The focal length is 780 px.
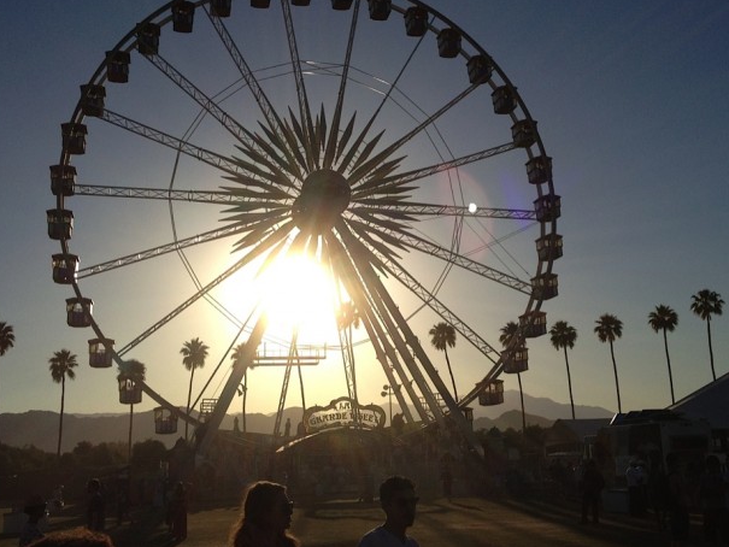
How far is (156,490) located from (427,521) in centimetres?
1593

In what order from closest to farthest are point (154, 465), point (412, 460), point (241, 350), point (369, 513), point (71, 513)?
point (369, 513), point (241, 350), point (71, 513), point (412, 460), point (154, 465)

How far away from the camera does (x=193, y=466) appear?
31.9 metres

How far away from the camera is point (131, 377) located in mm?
32746

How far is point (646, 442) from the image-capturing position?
85.9 ft

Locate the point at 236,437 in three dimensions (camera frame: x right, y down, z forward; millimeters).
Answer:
(-7666, 9893, 47340)

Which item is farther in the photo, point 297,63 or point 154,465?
point 154,465

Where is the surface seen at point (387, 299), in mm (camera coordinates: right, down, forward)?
(939, 1055, 31828)

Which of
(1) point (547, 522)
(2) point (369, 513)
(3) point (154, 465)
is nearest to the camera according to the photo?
(1) point (547, 522)

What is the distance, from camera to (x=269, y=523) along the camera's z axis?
473cm

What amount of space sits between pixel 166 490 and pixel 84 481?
27.2 meters

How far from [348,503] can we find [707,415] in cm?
1540

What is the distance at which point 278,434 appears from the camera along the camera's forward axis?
1909 inches

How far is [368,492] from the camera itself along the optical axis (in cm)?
3448

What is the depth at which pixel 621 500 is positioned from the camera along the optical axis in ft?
80.9

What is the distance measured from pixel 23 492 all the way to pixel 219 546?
48.6 meters

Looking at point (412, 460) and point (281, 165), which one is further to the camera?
point (412, 460)

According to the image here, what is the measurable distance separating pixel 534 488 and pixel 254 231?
20.3 m

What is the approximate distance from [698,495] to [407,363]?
68.5ft

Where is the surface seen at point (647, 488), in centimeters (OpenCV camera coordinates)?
(853, 648, 2320)

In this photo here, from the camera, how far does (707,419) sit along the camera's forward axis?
28.4 meters

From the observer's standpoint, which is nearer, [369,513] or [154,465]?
[369,513]

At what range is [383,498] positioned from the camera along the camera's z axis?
557 cm
